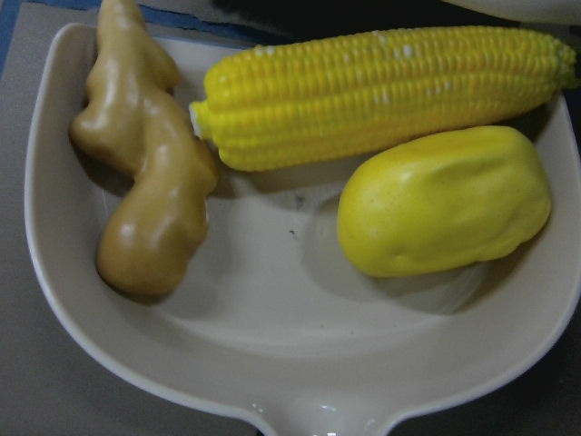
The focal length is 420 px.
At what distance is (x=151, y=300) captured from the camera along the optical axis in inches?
7.76

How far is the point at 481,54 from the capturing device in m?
0.175

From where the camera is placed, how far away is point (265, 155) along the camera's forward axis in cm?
18.0

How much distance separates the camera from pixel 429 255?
175mm

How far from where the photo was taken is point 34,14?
22.5 centimetres

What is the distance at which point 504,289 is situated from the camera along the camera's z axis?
199 mm

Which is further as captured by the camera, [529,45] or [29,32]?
[29,32]

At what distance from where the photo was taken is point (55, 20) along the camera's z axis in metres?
0.225

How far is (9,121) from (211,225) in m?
0.119

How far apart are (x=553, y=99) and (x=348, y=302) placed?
0.137 metres

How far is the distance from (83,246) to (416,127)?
15.3 centimetres

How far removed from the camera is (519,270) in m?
0.198

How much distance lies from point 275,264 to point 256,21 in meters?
0.132

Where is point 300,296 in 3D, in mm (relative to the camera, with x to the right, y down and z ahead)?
(4, 37, 206)

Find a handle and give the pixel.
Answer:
(327,420)

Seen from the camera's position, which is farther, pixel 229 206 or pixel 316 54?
pixel 229 206

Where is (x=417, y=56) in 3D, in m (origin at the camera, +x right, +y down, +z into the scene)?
(0.051, -0.067, 0.172)
